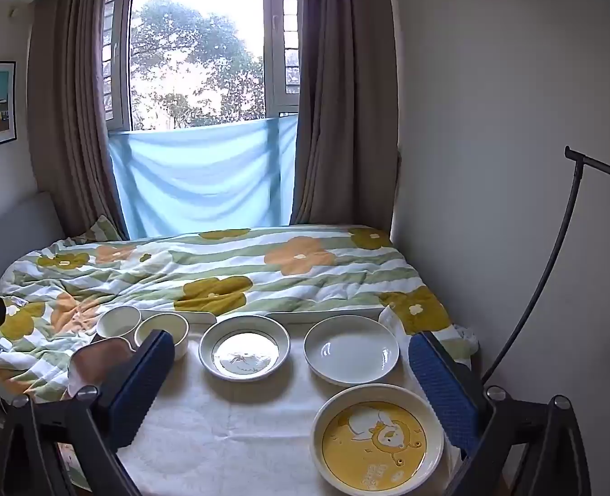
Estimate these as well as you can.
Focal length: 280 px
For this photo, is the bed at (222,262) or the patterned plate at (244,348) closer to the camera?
The patterned plate.

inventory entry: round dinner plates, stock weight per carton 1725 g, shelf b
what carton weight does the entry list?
1725 g

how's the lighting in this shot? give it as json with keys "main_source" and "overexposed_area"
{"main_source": "daylight from the window", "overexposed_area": "the sky outside the window"}

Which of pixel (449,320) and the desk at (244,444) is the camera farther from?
Pixel (449,320).

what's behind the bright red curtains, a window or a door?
a window, but the curtains are brownish grey

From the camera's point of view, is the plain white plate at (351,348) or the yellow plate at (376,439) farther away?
The plain white plate.

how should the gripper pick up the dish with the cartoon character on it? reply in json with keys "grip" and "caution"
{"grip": "pinch the raised rim from one side and keep it level", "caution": "go gently, it could chip or break if dropped or squeezed hard"}

